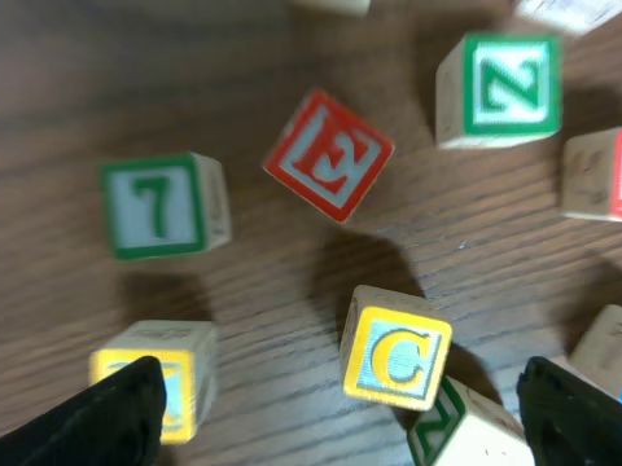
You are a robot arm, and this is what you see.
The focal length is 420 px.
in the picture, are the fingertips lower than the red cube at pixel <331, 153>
yep
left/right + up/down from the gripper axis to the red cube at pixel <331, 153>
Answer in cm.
left: 0.1 centimeters, up: 3.9 centimeters
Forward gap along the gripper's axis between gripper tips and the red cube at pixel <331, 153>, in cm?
~5.2 centimeters
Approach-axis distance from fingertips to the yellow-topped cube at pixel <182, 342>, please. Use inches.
~1.4 inches
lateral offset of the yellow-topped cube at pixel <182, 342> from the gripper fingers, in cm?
left: 5.0 centimeters
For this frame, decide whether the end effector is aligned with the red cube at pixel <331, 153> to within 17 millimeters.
nope
